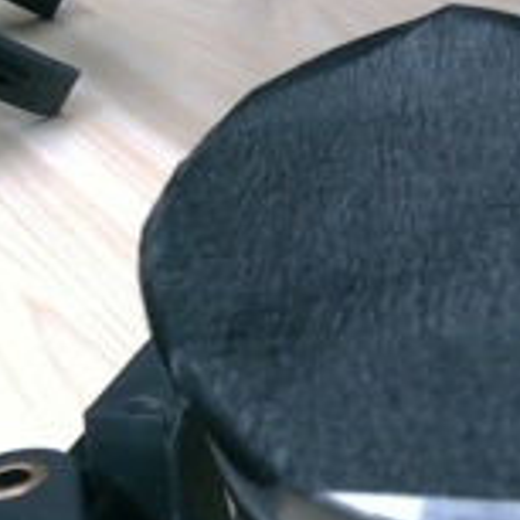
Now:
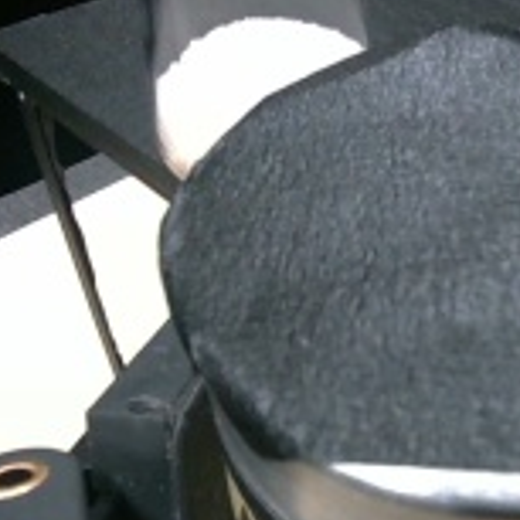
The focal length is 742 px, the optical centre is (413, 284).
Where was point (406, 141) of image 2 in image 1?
moved
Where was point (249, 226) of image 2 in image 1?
moved
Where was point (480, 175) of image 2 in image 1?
moved
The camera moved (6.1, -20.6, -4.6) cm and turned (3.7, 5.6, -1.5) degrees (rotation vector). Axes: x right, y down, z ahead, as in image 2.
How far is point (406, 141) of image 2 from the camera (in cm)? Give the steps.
Match in image 1: it moved, so can't triangulate
Estimated depth: about 5.9 cm
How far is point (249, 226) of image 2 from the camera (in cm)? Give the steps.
Match in image 1: it moved, so can't triangulate
Estimated depth: about 5.4 cm
